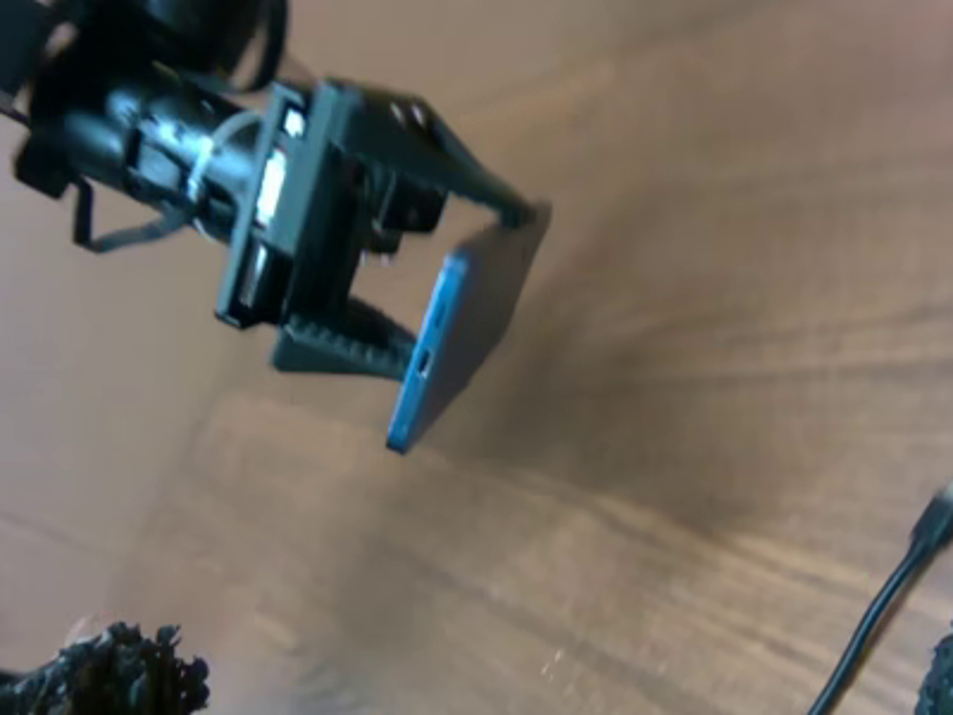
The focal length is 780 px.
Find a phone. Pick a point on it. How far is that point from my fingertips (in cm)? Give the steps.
Where the fingertips would meet: pixel (551, 671), depth ≈ 9.5 cm
Phone: pixel (482, 275), depth ≈ 25.7 cm
Ahead = object depth − fingertip depth = 25.7 − 9.5 = 16.2 cm
Right of the fingertips ≈ -2.3 cm
Down from the fingertips ≈ -7.2 cm
Total distance = √(ahead² + right² + down²) = √(16.2² + (-2.3)² + (-7.2)²) = 17.9 cm
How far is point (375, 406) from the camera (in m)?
0.657
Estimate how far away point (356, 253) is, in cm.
35.7
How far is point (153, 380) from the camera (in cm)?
91.3
